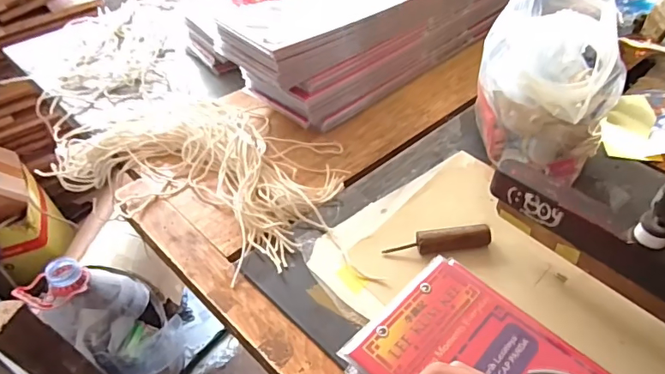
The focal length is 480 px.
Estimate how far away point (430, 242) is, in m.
0.419
